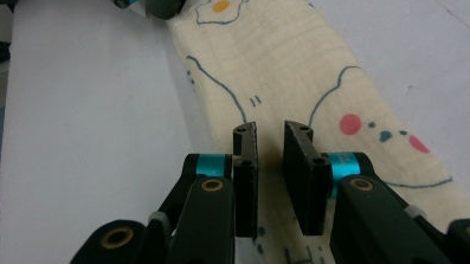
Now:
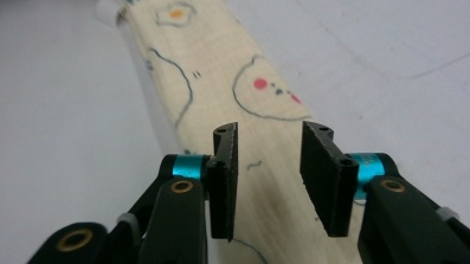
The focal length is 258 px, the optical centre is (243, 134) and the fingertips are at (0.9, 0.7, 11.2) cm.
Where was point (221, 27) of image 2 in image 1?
[287, 20]
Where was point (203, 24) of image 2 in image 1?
[258, 16]
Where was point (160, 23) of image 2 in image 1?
[201, 20]
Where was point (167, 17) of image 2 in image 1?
[209, 11]
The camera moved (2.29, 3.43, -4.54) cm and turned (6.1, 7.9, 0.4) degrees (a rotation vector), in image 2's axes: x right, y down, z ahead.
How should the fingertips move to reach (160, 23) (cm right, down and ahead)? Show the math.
Same point in image 1: (201, 20)
Lens distortion: small
Without the rotation = (201, 20) rotated by (-6.1, -7.9, -0.4) degrees = (165, 49)
Disparity in y = 49 − 23 = 26 px
Pixels from centre = 49 − 134 = -85 px
Depth = (focal length × move down − pixels from centre × move ahead) ÷ disparity = (258 × 3.43 − (-85) × (-4.54)) ÷ 26 = (884.94 − 385.9) ÷ 26 = 499.04 ÷ 26 = 19.2 cm
Right of the camera = (x − centre x) × depth ÷ focal length = (160 − 243) × 19.2 ÷ 258 = -6.2 cm
Down from the camera = (y − centre y) × depth ÷ focal length = (23 − 134) × 19.2 ÷ 258 = -8.3 cm
From the fingertips = (right, down, depth) − fingertips = (-6.2, -8.3, 19.2) − (0.9, 0.7, 11.2) = (-7.1, -9.0, 8.0) cm
Between the fingers? no
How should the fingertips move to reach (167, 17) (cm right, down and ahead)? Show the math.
Same point in image 1: (209, 11)
Lens distortion: small
Without the rotation = (209, 11) rotated by (-6.1, -7.9, -0.4) degrees = (173, 41)
Disparity in y = 41 − 17 = 24 px
Pixels from centre = 41 − 134 = -93 px
Depth = (focal length × move down − pixels from centre × move ahead) ÷ disparity = (258 × 3.43 − (-93) × (-4.54)) ÷ 24 = (884.94 − 422.22) ÷ 24 = 462.72 ÷ 24 = 19.3 cm
Right of the camera = (x − centre x) × depth ÷ focal length = (167 − 243) × 19.3 ÷ 258 = -5.7 cm
Down from the camera = (y − centre y) × depth ÷ focal length = (17 − 134) × 19.3 ÷ 258 = -8.8 cm
From the fingertips = (right, down, depth) − fingertips = (-5.7, -8.8, 19.3) − (0.9, 0.7, 11.2) = (-6.6, -9.5, 8.1) cm
Between the fingers? no
